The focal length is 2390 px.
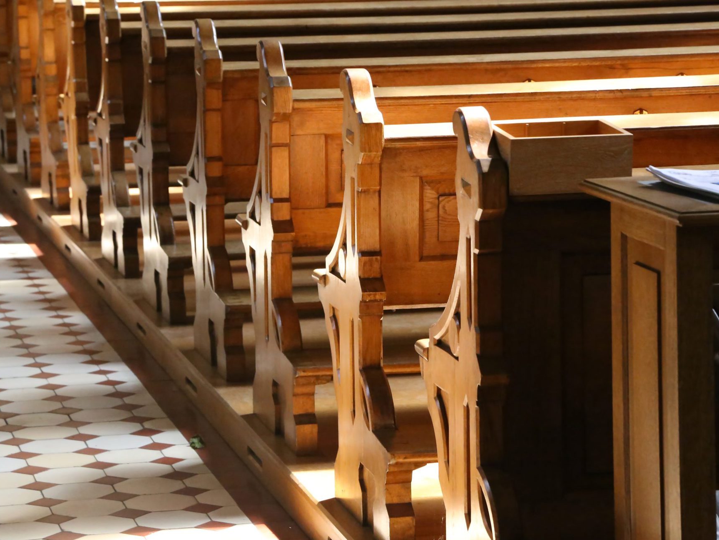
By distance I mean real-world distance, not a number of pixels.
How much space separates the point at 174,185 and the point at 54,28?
10.5 ft

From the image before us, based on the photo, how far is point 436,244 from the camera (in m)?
6.39

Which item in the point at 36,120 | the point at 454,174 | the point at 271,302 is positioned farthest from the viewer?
the point at 36,120

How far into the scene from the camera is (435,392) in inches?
214

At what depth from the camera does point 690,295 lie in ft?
12.2

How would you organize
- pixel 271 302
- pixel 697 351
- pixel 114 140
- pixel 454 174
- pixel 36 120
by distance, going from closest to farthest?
1. pixel 697 351
2. pixel 454 174
3. pixel 271 302
4. pixel 114 140
5. pixel 36 120

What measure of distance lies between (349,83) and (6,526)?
1899 mm

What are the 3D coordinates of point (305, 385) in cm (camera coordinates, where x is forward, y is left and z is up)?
(703, 16, -34)

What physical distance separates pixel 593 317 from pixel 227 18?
729 centimetres

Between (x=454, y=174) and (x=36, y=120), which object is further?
(x=36, y=120)

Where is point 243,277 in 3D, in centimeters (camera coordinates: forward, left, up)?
(991, 48, -3)

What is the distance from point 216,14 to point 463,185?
704 centimetres

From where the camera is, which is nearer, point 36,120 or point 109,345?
point 109,345

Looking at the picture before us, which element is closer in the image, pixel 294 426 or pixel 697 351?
pixel 697 351

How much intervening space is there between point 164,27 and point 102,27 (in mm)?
279

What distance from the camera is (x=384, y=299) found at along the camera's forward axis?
234 inches

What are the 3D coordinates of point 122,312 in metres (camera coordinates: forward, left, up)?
(11.16, 1.10, -0.20)

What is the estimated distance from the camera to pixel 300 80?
841 centimetres

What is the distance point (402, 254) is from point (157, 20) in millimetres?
3266

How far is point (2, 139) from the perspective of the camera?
18150 millimetres

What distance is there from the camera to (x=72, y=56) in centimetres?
1230

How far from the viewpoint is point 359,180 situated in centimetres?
577

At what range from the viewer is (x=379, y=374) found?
6.07m
